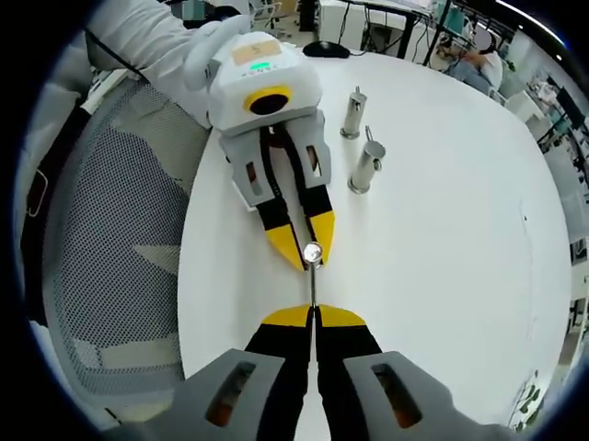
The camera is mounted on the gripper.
distance camera to point (214, 209): 0.20 metres.
point (306, 131) camera distance: 0.14 metres.
foreground pick, point (315, 166) vs point (365, 280): Point (315, 166).
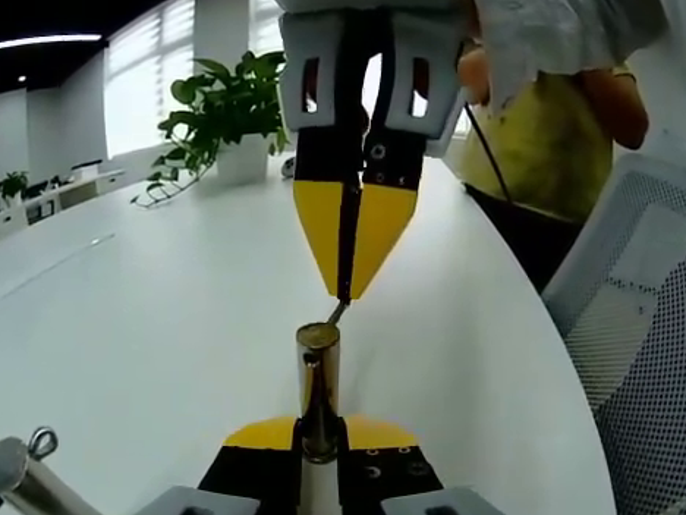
distance camera to point (383, 122): 0.11 metres.
the held pin at pixel (317, 382) camera distance: 0.09 metres.
foreground pick, point (317, 383) vs point (389, 292): Point (317, 383).
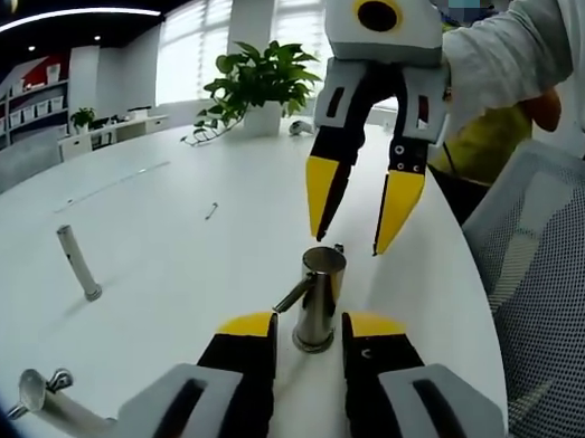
distance camera to point (392, 114): 1.91 metres.
point (168, 122) camera distance: 2.79 metres.
foreground pick, point (135, 207) vs point (402, 254): Point (402, 254).
